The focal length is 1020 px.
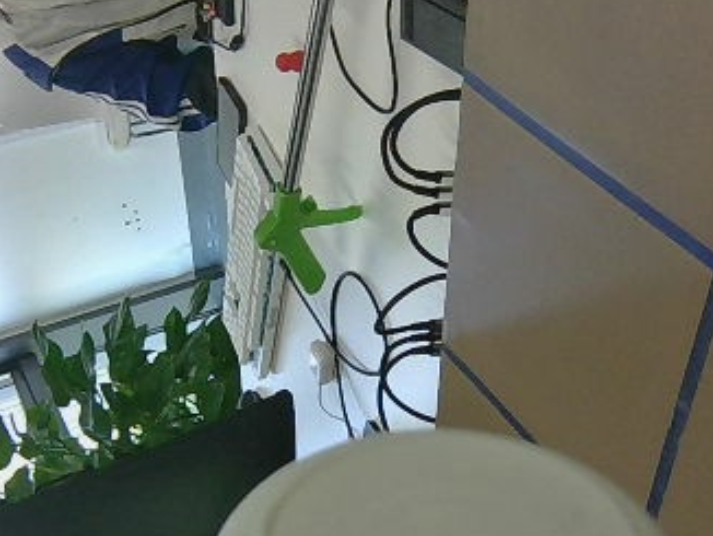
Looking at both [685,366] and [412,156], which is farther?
[412,156]

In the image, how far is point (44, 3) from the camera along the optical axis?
1.485m

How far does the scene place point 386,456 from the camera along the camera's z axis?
0.434ft

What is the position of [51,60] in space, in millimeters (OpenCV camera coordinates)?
(-464, -316, 1558)

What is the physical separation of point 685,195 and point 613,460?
0.206 metres

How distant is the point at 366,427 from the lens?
48.15 inches

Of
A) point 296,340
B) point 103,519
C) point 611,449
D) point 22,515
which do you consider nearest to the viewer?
point 611,449

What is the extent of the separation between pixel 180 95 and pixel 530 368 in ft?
3.599

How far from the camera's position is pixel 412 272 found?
100.1 cm

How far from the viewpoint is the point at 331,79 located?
1.037 m

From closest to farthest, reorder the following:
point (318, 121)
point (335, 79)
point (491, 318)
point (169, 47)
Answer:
point (491, 318), point (335, 79), point (318, 121), point (169, 47)

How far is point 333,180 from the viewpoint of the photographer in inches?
43.73

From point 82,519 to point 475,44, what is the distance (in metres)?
0.581

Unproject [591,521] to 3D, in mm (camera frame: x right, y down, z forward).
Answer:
(28, 30, 120)

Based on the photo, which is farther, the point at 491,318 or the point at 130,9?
the point at 130,9

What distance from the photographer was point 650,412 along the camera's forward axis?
0.603m

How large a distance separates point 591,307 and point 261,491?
20.57 inches

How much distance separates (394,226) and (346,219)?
0.255 feet

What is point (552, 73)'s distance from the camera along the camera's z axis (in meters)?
0.594

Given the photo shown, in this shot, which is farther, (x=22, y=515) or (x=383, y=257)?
(x=383, y=257)

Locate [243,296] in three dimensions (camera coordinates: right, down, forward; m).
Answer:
(-0.159, 0.040, 1.435)

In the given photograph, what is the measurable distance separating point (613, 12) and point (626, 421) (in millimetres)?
249

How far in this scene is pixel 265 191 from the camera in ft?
4.027
